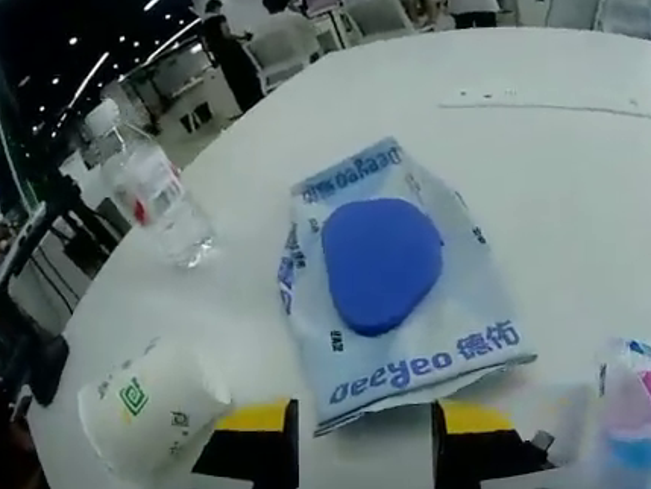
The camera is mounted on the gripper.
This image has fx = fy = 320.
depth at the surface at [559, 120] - 24.7 cm
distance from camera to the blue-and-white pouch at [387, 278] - 18.2 cm
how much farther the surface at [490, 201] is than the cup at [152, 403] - 7.3 cm
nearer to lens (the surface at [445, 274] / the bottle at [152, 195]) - the surface at [445, 274]
